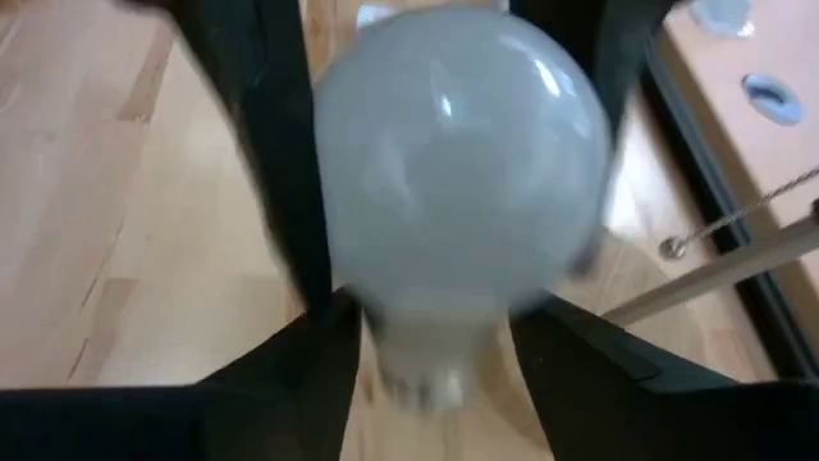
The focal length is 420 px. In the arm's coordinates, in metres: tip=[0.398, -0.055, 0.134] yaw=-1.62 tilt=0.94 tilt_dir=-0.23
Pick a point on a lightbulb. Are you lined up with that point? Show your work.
Lightbulb: at (462, 128)
Where the gripper would land, going straight down: (365, 393)
Offset right in the image ≈ -0.015 m, ignoring height (the point only appears right of the landing spot because of the viewpoint)
Offset up in the image ≈ 0.004 m
Image right, in the arm's axes = (cos(yaw), sin(yaw)) = (cos(-1.62), sin(-1.62)) = (-0.049, -0.999)
Image up, in the arm's axes = (-sin(yaw), cos(yaw)) = (0.999, -0.049)
Move = offset right · image right + offset up · image up = -0.015 · (-0.049, -0.999) + 0.004 · (0.999, -0.049) = (0.005, 0.015) m
Target = tip + move = (0.398, -0.055) + (0.005, 0.015) = (0.403, -0.040) m
Distance to move = √(0.005² + 0.015²) = 0.016 m
Lined up (within 0.02 m)? 0.016 < 0.02, so yes
